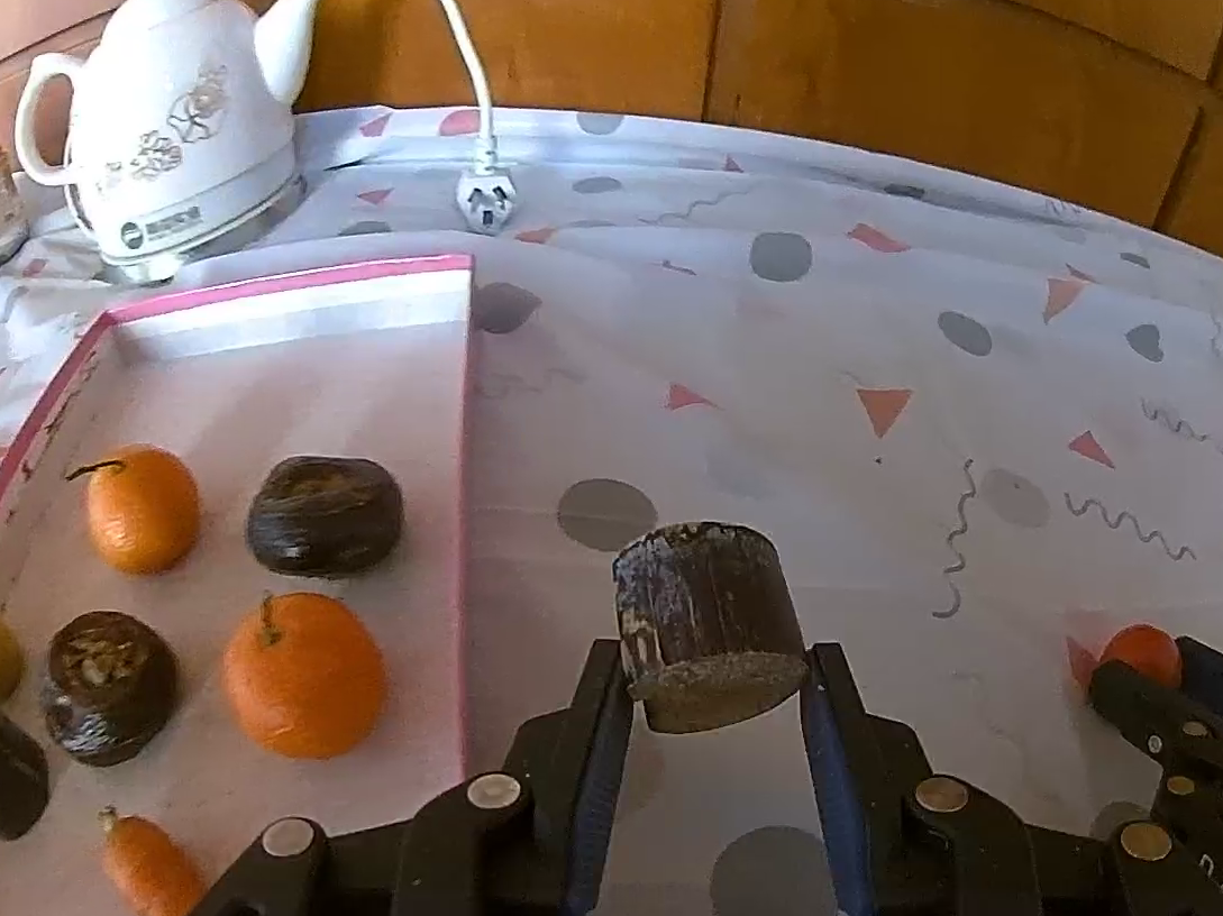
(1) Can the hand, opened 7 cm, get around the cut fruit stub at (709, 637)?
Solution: Yes
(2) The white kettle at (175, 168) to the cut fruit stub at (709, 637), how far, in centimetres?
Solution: Approximately 37.9 cm
